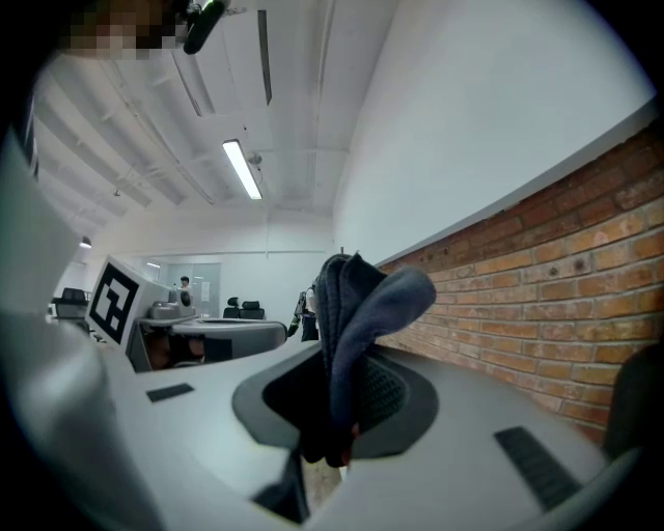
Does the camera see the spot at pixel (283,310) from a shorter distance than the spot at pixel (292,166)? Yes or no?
no
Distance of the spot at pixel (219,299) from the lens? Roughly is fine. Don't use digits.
two hundred eighty-one centimetres
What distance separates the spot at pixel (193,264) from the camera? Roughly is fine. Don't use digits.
two hundred eighty-five centimetres
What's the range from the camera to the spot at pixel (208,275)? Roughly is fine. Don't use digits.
two hundred eighty-seven centimetres
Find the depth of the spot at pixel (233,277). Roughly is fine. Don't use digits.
two hundred ninety-five centimetres
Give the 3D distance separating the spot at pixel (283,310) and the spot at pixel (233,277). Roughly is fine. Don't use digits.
one hundred twenty-eight centimetres
